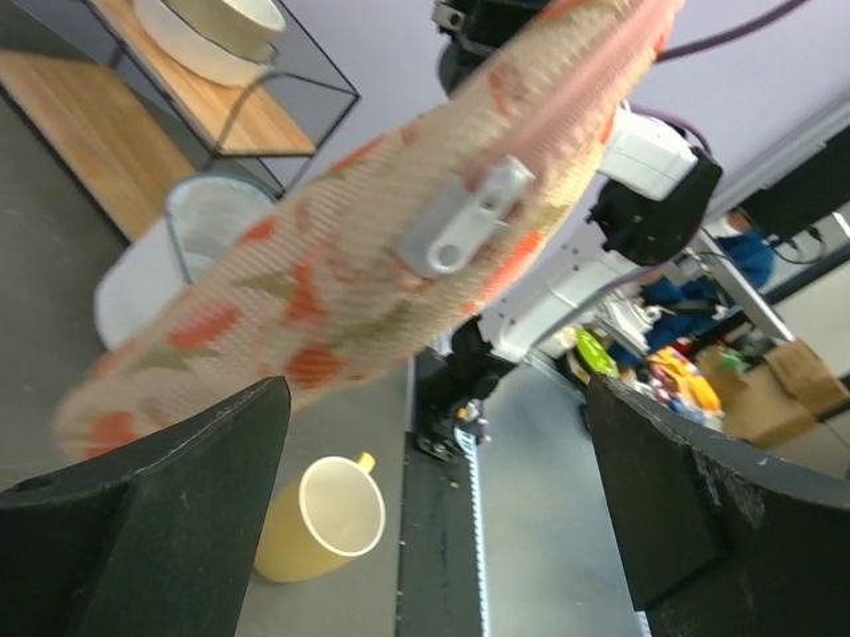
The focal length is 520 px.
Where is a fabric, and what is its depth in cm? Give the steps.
Position in the image: (311, 301)
Edge pixels: (331, 167), (450, 328)
Span in the image = sqrt((450 - 331)^2 + (328 - 167)^2) = 200 px
True span: about 8.6 cm
Depth = focal length * true span / span in the image = 520 * 8.6 / 200 = 22.4 cm
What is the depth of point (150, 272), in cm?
42.9
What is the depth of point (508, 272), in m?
0.220
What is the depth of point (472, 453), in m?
0.746
